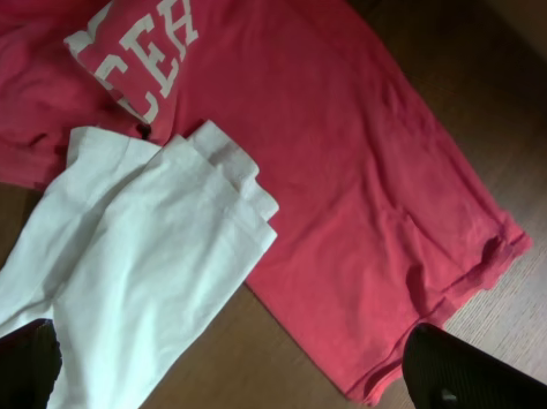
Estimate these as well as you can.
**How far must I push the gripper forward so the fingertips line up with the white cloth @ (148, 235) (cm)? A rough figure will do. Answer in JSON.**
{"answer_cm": 19}

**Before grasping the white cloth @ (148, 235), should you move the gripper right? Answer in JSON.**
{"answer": false}

